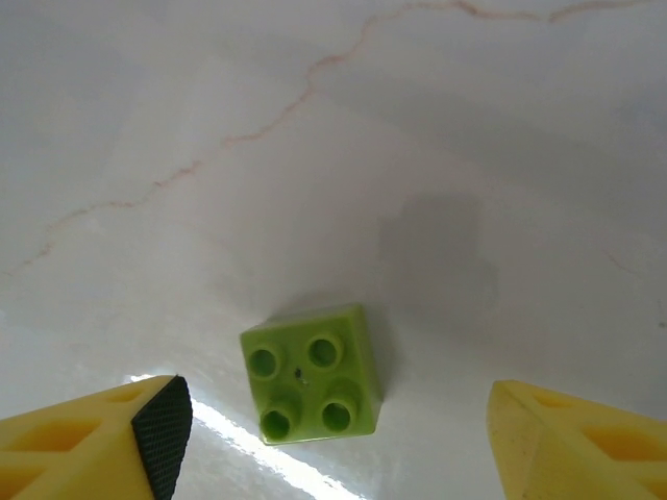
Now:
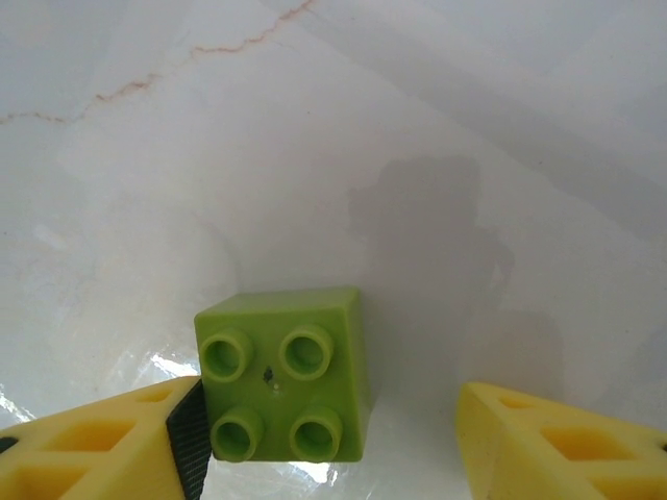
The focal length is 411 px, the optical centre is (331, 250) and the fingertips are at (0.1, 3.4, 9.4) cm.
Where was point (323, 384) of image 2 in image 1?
[338, 374]
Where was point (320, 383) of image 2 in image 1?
[336, 374]
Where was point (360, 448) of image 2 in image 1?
[372, 422]
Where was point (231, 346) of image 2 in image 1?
[269, 353]
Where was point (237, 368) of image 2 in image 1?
[274, 369]
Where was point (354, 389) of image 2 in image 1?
[362, 375]
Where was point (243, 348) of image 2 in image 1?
[277, 354]
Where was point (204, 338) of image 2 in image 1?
[249, 348]
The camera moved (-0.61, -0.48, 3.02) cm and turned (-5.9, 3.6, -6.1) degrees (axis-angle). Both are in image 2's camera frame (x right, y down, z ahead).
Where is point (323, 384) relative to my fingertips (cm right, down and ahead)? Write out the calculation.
Match in image 1: (338, 374)
Lens distortion: small
With the camera's turn undone = (338, 374) rotated by (5.9, -3.6, 6.1) degrees = (302, 328)
Disparity in y = 328 − 384 = -56 px
Pixels from centre = 328 − 250 = 78 px
Depth = (focal length × move down − pixels from centre × move ahead) / disparity = (411 × (-0.48) − 78 × 3.02) / (-56) = (-197.28 − 235.56) / (-56) = -432.84 / (-56) = 7.7 cm
Right of the camera = (x − centre x) × depth / focal length = (323 − 331) × 7.7 / 411 = -0.1 cm
Down from the camera = (y − centre y) × depth / focal length = (384 − 250) × 7.7 / 411 = 2.5 cm
Offset = (right, down, depth) − fingertips = (-0.1, 2.5, 7.7) − (0.1, 3.4, 9.4) = (-0.2, -0.9, -1.7) cm
If I closed now, would that point be between the fingertips? maybe
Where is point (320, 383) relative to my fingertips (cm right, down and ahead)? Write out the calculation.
Match in image 1: (336, 374)
Lens distortion: small
With the camera's turn undone = (336, 374) rotated by (5.9, -3.6, 6.1) degrees = (300, 328)
Disparity in y = 328 − 383 = -55 px
Pixels from centre = 328 − 250 = 78 px
Depth = (focal length × move down − pixels from centre × move ahead) / disparity = (411 × (-0.48) − 78 × 3.02) / (-55) = (-197.28 − 235.56) / (-55) = -432.84 / (-55) = 7.9 cm
Right of the camera = (x − centre x) × depth / focal length = (320 − 331) × 7.9 / 411 = -0.2 cm
Down from the camera = (y − centre y) × depth / focal length = (383 − 250) × 7.9 / 411 = 2.6 cm
Offset = (right, down, depth) − fingertips = (-0.2, 2.6, 7.9) − (0.1, 3.4, 9.4) = (-0.3, -0.8, -1.5) cm
If I closed now, would that point be between the fingertips? maybe
